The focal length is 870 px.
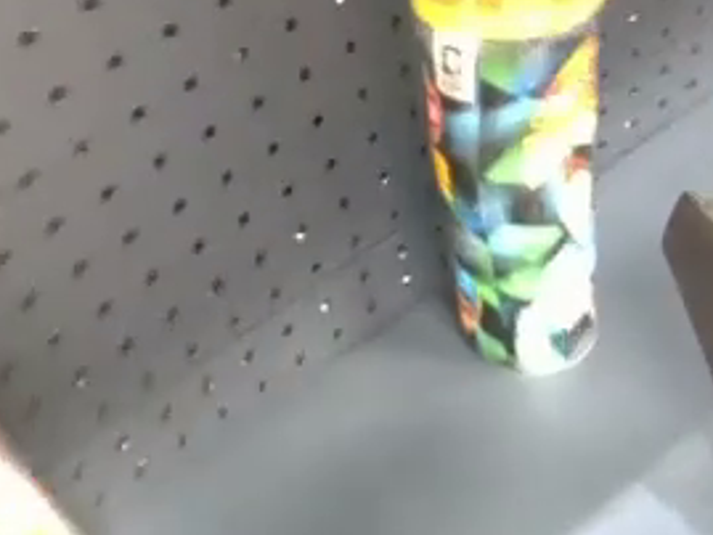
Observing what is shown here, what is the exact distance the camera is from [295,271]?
0.43 m

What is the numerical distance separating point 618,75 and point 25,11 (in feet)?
1.16

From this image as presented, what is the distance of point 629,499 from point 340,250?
6.91 inches

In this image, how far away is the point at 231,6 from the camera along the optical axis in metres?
0.34

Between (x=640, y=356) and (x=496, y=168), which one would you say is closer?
(x=496, y=168)

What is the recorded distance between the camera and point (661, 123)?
0.57 m

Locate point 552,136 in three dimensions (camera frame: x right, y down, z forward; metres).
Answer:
(0.077, -0.052, 0.355)

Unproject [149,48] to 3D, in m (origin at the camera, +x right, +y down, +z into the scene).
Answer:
(-0.080, -0.084, 0.325)

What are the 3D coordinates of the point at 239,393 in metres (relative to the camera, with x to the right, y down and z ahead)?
(-0.061, 0.065, 0.442)

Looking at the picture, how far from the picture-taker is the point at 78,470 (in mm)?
399

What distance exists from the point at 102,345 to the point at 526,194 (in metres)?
0.19

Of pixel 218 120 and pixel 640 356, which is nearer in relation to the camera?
pixel 218 120

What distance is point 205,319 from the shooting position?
405mm

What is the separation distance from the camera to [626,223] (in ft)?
1.72

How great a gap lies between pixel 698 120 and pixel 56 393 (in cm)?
43.6

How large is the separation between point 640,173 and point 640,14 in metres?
0.10

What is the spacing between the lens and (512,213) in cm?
37.6

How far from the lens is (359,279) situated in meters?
0.46

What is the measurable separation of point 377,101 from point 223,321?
0.417 ft

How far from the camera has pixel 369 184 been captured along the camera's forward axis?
0.43 meters
